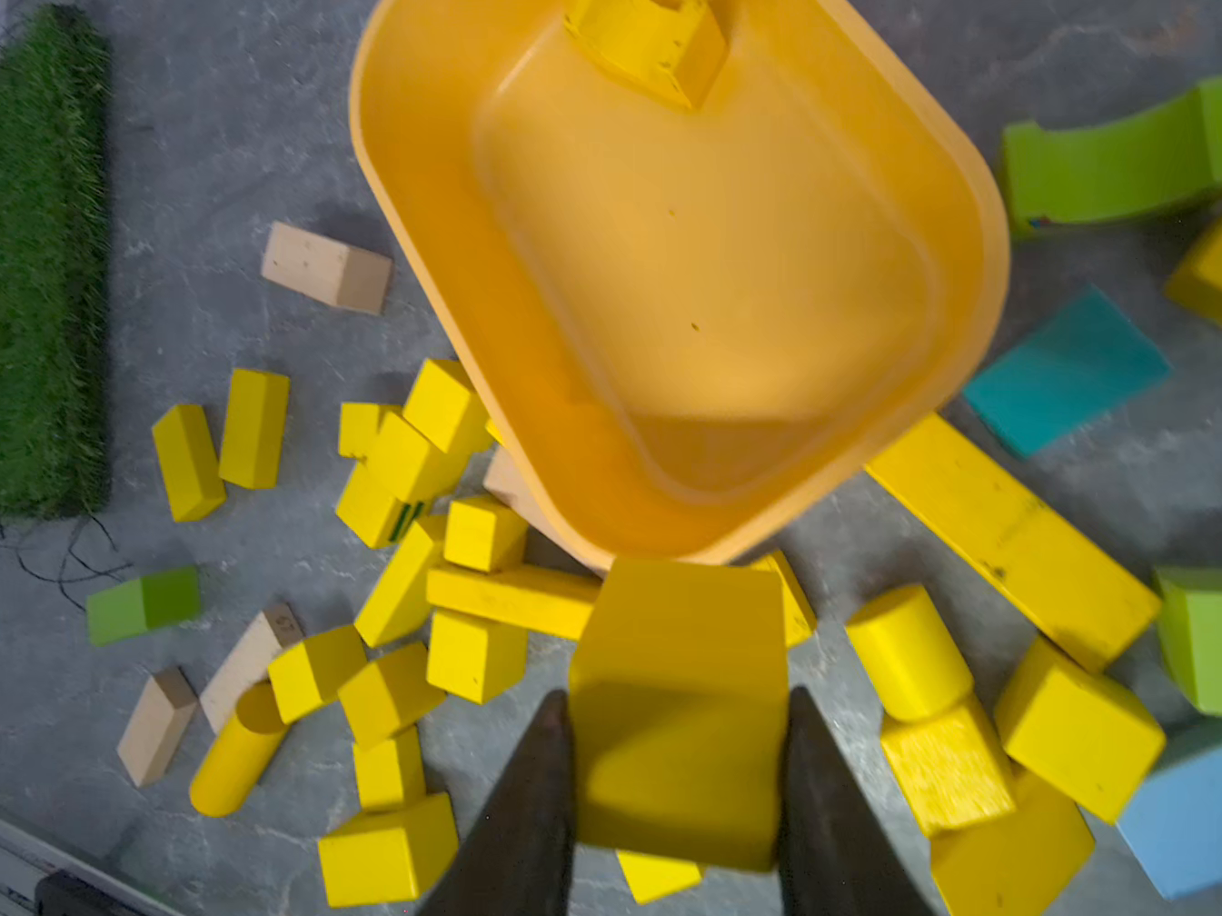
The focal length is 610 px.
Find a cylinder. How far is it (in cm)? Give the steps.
Pixel: (909, 650)
Edge pixels: (870, 675), (949, 634)
Size in the image = sqrt((949 - 870)**2 + (675 - 634)**2) = 89 px
Actual size ~ 2.8 cm
Distance = focal length * actual size / size in the image = 610 * 2.8 / 89 = 19.2 cm
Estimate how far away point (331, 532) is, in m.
0.332
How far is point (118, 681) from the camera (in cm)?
40.4
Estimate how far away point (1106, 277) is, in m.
0.201
